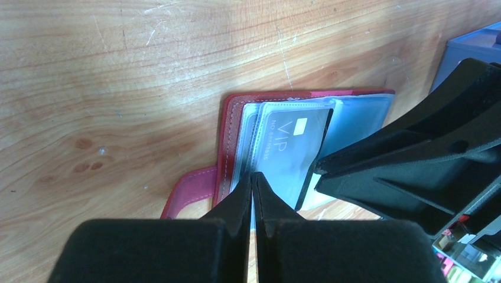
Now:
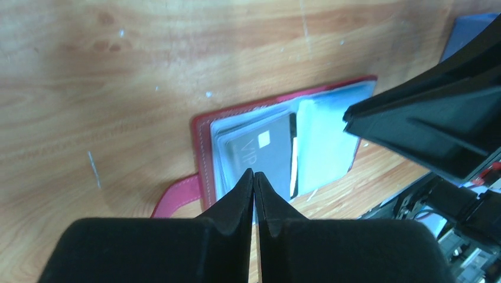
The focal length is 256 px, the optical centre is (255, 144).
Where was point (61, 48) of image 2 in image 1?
[40, 182]
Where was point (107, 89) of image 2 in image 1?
[93, 203]
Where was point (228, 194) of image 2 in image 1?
on the gripper
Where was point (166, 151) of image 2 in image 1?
hidden
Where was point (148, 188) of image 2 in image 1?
hidden
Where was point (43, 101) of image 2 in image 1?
[27, 231]
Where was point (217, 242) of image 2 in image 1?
on the gripper
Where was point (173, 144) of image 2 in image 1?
hidden
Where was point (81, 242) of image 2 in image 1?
on the gripper
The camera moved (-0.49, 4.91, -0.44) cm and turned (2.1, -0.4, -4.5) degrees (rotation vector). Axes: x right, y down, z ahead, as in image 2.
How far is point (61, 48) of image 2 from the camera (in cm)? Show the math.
Same point in image 1: (40, 182)
Lens distortion: small
Corrected for the turn = (40, 182) rotated by (-2.1, 0.4, 4.5) degrees = (39, 174)
Shift in y = 174 − 48 = 126 px
Pixels from centre = 174 − 144 = 30 px
Depth = (focal length × move down − pixels from centre × move ahead) / shift = (256 × 4.91 − 30 × (-0.44)) / 126 = (1256.96 − (-13.2)) / 126 = 1270.16 / 126 = 10.1 cm
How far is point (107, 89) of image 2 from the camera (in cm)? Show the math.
Same point in image 1: (93, 203)
Lens distortion: small
Corrected for the turn = (93, 203) rotated by (-2.1, 0.4, 4.5) degrees = (90, 200)
Shift in y = 200 − 89 = 111 px
Pixels from centre = 200 − 144 = 56 px
Depth = (focal length × move down − pixels from centre × move ahead) / shift = (256 × 4.91 − 56 × (-0.44)) / 111 = (1256.96 − (-24.64)) / 111 = 1281.6 / 111 = 11.5 cm
